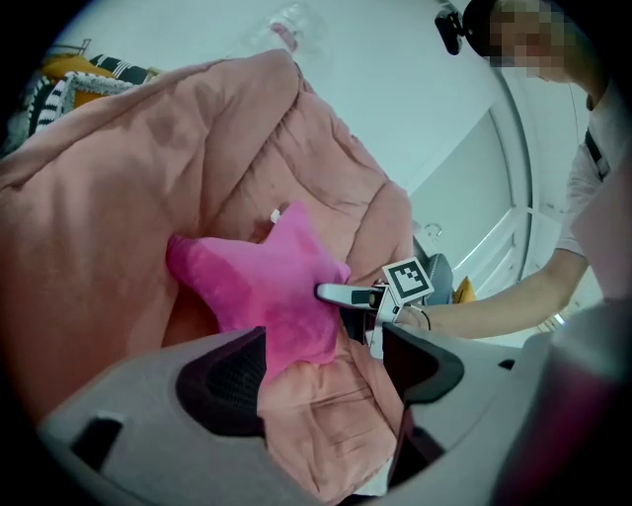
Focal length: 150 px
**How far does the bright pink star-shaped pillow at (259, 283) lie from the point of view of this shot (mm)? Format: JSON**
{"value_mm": 161}

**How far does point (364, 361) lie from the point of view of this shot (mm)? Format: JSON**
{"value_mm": 280}

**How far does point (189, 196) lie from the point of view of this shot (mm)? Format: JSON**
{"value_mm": 129}

